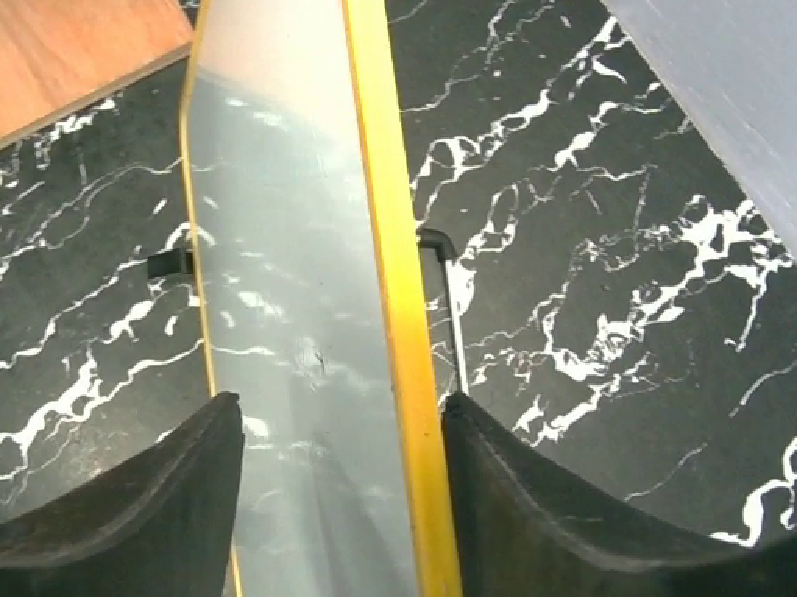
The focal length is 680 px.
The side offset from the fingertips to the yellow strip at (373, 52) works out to 0.7 centimeters right.
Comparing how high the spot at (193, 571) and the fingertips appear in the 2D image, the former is lower.
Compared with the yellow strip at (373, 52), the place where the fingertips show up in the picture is lower.
